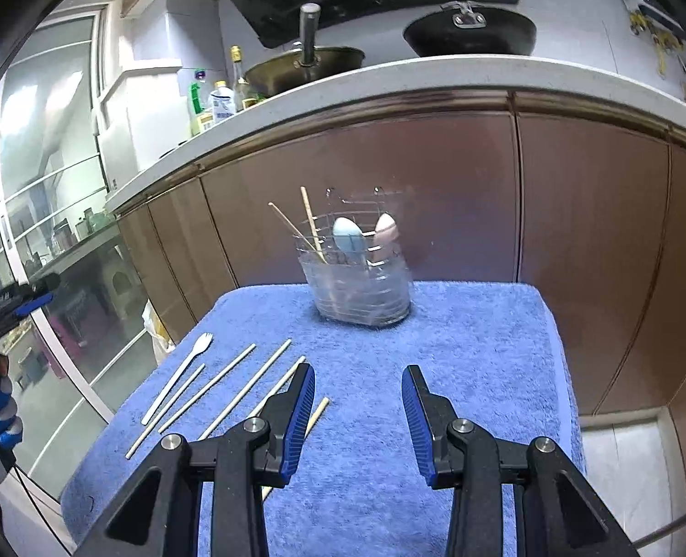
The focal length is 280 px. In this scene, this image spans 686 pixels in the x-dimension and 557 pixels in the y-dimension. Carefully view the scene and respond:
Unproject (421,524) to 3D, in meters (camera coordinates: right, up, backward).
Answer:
(0.055, -0.180, -0.142)

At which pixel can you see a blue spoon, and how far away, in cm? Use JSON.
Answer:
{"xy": [347, 234], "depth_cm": 31.2}

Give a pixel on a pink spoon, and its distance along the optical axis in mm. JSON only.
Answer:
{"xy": [385, 232], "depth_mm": 308}

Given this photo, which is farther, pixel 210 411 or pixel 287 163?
pixel 287 163

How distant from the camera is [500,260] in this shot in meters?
0.381

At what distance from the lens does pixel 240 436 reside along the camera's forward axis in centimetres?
6.9

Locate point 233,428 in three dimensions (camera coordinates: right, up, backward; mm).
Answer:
(-34, -44, -72)

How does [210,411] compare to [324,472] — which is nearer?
[324,472]

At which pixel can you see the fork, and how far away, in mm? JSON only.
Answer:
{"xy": [177, 376], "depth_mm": 357}

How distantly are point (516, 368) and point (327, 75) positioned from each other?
700mm

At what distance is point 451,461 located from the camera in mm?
61

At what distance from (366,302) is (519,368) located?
201 mm

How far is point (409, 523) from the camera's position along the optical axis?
0.475 feet

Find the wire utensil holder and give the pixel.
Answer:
(361, 285)

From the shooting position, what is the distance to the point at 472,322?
1.082ft

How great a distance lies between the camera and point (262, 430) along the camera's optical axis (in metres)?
0.072

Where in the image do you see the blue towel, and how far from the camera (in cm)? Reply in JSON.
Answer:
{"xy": [466, 353], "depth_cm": 28.8}

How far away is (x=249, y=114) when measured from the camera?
0.393 metres

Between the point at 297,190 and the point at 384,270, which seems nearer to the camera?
the point at 384,270

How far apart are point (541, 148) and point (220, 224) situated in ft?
1.915

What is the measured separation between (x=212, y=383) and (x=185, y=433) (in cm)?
8.3

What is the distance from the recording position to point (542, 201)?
1.027 feet
